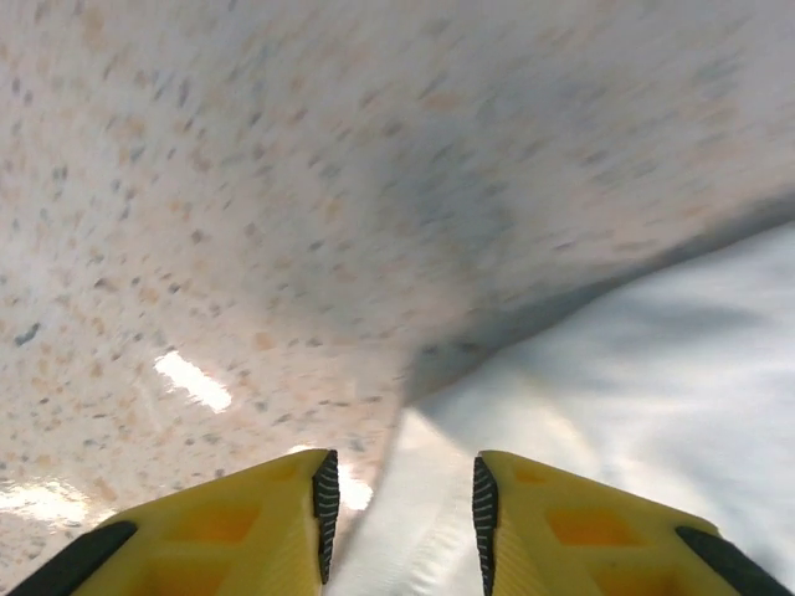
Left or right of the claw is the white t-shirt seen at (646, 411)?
right
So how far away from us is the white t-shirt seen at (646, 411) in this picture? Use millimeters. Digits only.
123
